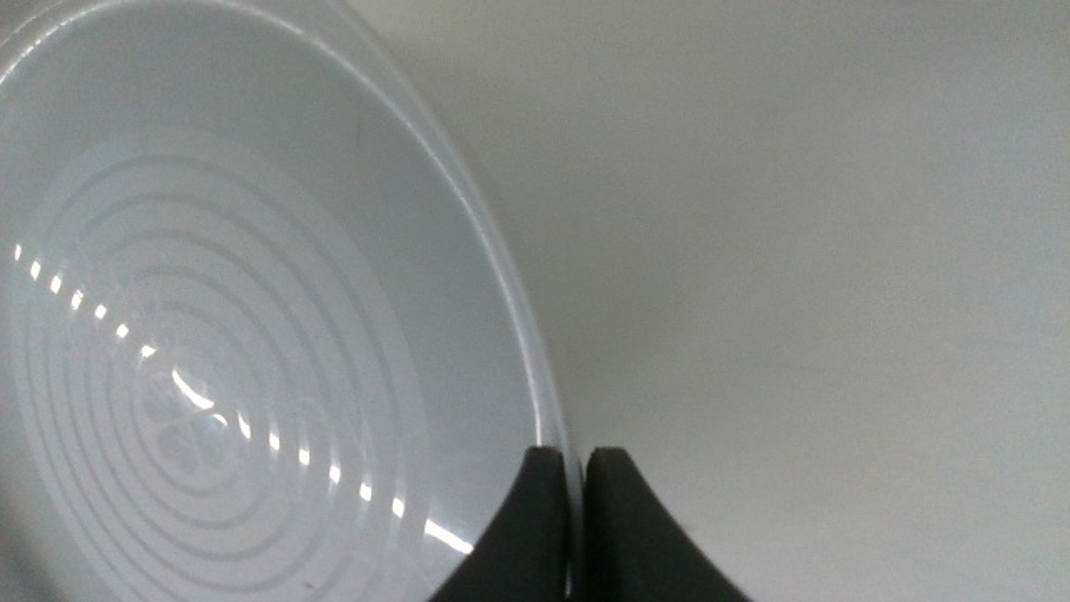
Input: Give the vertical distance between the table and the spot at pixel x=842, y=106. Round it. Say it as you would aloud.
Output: Zero centimetres.
